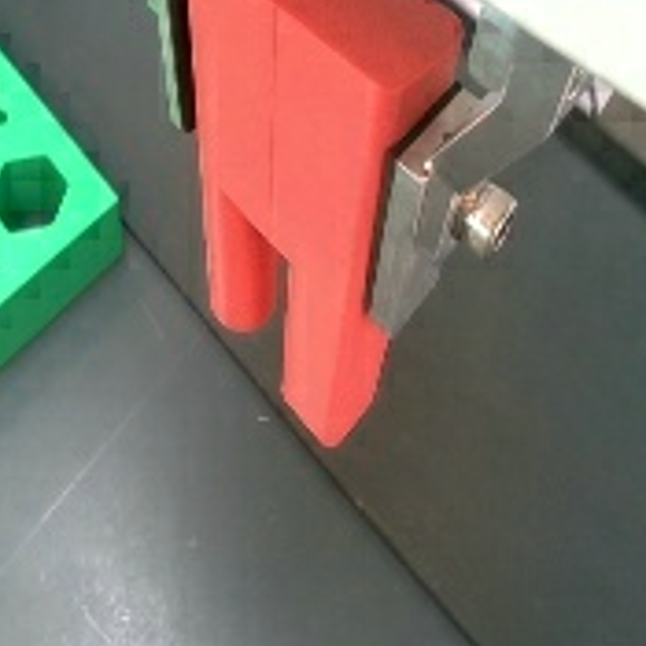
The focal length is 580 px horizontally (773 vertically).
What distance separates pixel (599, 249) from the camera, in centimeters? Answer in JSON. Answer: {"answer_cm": 32.2}
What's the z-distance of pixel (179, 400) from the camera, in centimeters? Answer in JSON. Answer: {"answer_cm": 39.7}
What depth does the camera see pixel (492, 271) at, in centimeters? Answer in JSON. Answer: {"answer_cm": 34.2}
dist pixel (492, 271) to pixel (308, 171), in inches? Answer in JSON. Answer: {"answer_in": 9.5}
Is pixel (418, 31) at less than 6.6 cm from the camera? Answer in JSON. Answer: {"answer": false}
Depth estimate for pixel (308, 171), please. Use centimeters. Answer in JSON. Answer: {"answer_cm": 12.3}
